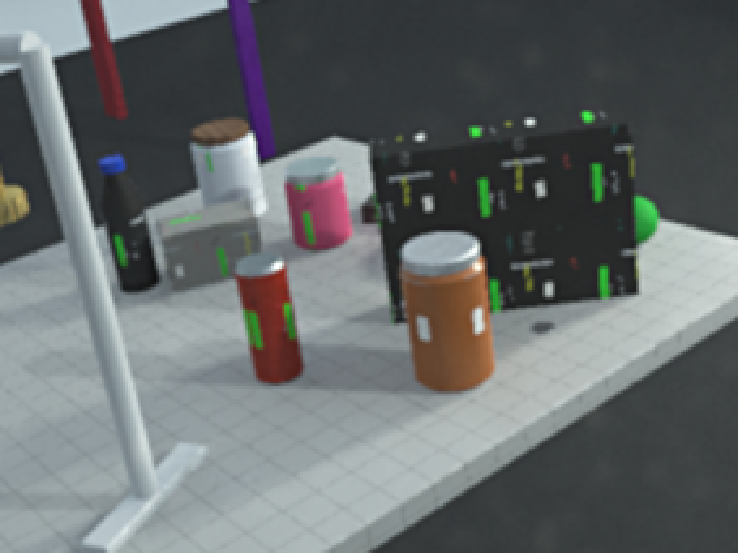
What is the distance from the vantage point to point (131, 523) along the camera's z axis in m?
1.01

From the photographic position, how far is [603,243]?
1264mm

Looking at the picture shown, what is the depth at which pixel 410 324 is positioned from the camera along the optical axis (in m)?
1.14

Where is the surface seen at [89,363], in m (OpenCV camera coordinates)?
(-0.321, 0.100, 1.321)

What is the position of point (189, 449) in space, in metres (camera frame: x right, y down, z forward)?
(-0.172, 0.165, 1.103)

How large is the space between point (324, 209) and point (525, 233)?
331 mm

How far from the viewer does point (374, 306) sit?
135.5cm

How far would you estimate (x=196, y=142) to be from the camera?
5.288 ft

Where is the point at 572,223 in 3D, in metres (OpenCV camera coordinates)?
(0.219, -0.058, 1.254)

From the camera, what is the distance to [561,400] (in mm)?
1116

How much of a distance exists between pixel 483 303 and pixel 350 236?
17.31 inches

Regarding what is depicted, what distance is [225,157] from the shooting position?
160.4 centimetres

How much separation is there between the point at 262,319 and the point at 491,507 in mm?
921

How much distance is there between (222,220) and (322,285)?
155mm

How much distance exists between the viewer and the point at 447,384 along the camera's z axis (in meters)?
1.15

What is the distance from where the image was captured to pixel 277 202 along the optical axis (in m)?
1.72
